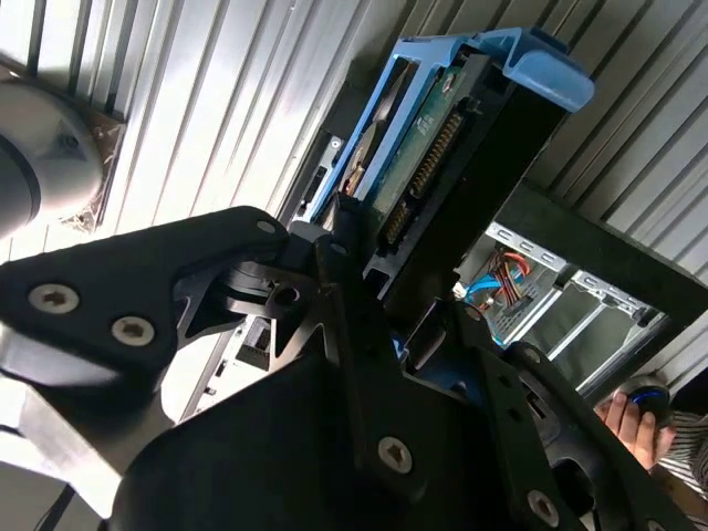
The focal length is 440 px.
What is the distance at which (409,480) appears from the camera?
0.204 ft

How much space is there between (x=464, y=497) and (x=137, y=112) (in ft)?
1.694

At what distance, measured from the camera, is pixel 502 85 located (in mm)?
108

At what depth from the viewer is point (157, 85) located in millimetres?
460

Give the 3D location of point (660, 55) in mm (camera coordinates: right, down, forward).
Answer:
(308, -207, 432)

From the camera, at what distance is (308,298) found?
113mm

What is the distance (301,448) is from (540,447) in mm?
45

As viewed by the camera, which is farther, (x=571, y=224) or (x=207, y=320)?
(x=571, y=224)

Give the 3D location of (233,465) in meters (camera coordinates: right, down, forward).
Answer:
(-0.016, 0.028, 0.060)

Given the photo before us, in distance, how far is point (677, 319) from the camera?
375 millimetres

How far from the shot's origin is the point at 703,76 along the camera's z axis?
1.446 feet

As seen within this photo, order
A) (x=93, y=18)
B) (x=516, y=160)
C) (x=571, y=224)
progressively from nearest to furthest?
(x=516, y=160)
(x=571, y=224)
(x=93, y=18)

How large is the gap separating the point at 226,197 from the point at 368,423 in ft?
1.608

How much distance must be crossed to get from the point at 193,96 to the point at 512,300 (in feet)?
1.250

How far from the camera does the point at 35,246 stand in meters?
0.562

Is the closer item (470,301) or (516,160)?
(516,160)

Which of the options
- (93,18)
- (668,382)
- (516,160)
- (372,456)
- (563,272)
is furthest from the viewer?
(668,382)

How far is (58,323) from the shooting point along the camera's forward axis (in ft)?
0.209

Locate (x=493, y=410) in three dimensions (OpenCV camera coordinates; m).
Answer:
(0.027, 0.028, 0.084)

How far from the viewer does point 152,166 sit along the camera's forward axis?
504mm

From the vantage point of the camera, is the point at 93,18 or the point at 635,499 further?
the point at 93,18

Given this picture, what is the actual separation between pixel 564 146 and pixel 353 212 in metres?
0.417

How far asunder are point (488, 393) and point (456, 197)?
0.052m
